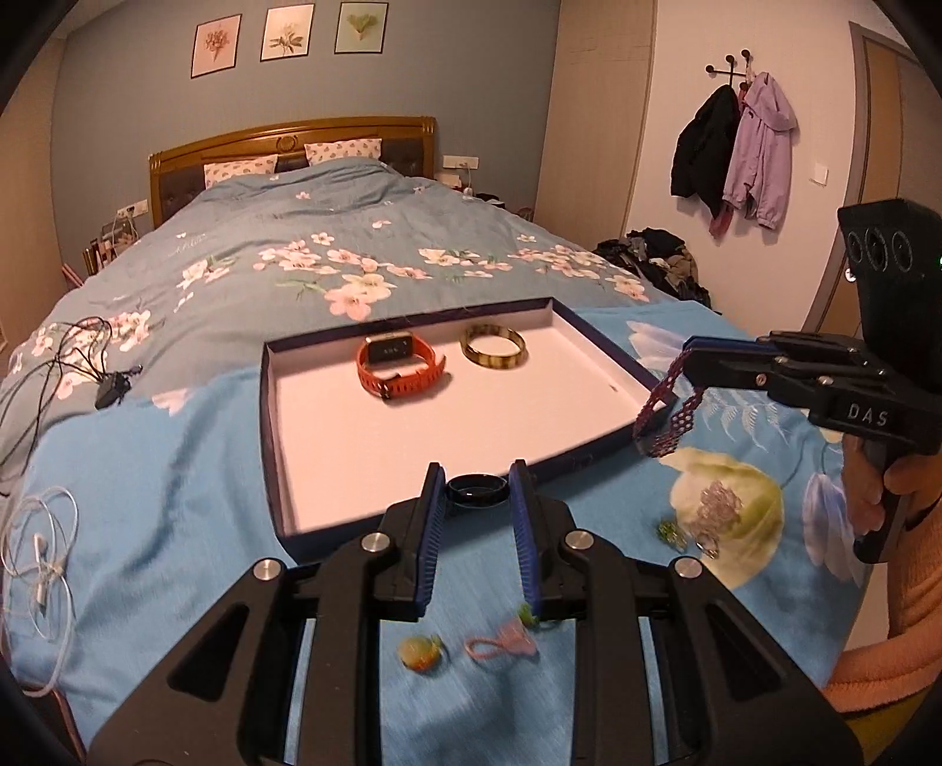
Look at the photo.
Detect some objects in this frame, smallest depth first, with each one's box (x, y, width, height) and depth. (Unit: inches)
1. pink hair tie: [465, 617, 73, 44]; 5.7 in
2. white shallow box: [260, 298, 398, 264]; 8.9 in
3. red smartwatch: [356, 331, 90, 70]; 12.1 in
4. brown bangle bracelet: [460, 324, 66, 45]; 12.6 in
5. black jacket: [671, 85, 69, 132]; 44.4 in

